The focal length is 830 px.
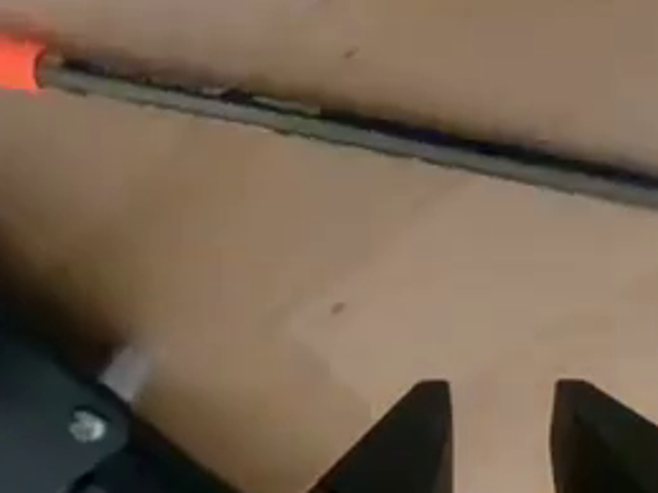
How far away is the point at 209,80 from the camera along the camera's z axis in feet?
0.610

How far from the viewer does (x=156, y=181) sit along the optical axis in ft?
0.666

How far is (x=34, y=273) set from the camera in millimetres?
227

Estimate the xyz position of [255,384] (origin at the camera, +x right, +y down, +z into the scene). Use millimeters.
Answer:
(-20, 39, 233)

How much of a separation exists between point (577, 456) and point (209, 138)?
5.25 inches

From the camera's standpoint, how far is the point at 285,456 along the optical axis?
0.245m

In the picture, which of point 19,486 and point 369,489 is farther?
point 19,486

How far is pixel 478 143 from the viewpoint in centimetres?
17.9

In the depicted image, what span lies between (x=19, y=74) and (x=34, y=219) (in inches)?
1.62

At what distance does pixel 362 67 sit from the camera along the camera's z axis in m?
0.176

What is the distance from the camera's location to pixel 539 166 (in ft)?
0.581

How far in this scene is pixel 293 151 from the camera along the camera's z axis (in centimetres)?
19.0

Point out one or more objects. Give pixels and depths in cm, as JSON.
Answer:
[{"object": "thin dark pencil", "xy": [364, 130], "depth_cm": 18.2}]

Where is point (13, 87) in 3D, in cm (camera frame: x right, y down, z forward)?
(-7.1, -3.6, 19.7)

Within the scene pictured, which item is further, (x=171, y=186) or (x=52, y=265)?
(x=52, y=265)

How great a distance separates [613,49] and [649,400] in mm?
95

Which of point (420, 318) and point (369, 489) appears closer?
point (369, 489)
